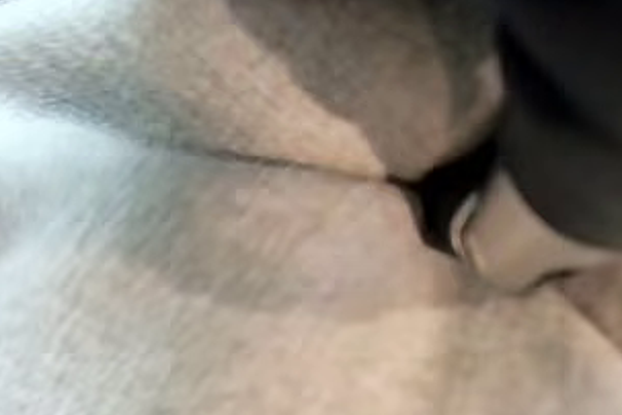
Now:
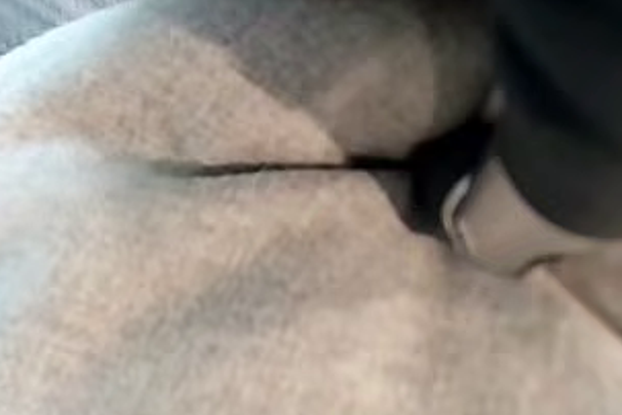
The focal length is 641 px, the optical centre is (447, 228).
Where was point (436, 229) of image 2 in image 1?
moved
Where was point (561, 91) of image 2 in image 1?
on the gripper
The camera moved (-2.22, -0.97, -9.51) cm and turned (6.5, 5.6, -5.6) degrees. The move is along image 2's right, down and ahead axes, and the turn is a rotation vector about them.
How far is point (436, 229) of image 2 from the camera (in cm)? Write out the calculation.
Same point in image 1: it moved, so can't triangulate
Depth by eye ≈ 9.5 cm
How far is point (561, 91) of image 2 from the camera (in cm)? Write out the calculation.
Same point in image 1: it moves with the camera, so can't triangulate
Depth by eye ≈ 6.7 cm
